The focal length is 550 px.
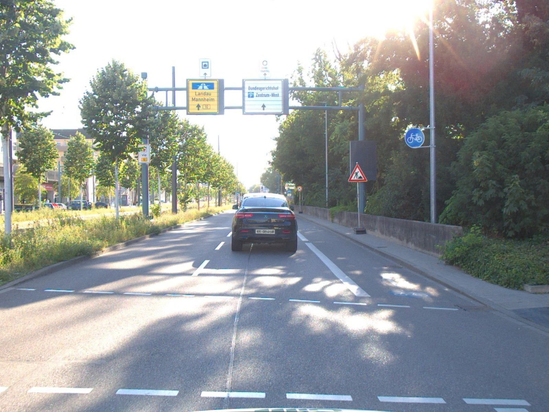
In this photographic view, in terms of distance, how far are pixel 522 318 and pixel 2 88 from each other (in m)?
10.7

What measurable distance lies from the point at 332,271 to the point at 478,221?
407 centimetres

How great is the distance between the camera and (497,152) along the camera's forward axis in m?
13.0

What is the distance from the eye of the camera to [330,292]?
9.83m

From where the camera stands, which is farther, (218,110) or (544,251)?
(218,110)

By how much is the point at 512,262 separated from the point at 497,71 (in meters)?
9.26

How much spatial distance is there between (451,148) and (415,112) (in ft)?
6.40

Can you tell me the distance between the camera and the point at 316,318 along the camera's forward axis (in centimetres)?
764

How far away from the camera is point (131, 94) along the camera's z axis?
21891 mm

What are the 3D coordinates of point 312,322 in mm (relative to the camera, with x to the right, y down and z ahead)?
(495, 1454, 7294)

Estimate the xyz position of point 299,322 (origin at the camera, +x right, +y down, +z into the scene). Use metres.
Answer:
(0.33, 1.46, 7.32)

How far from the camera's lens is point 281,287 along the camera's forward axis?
404 inches

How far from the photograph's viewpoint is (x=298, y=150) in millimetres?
55297

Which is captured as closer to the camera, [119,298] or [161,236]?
[119,298]

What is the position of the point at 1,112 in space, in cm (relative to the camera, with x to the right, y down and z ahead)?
(-642, -209, 1294)

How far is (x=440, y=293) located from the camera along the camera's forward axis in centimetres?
1009

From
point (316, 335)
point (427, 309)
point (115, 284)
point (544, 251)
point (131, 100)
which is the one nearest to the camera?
point (316, 335)

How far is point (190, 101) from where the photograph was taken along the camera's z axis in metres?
27.5

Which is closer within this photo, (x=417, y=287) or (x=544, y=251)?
(x=417, y=287)

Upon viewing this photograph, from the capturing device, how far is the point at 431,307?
8741mm

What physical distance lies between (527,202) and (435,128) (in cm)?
806

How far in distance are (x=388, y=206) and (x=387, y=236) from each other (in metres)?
3.37

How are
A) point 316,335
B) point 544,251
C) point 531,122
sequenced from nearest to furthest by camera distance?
point 316,335
point 544,251
point 531,122
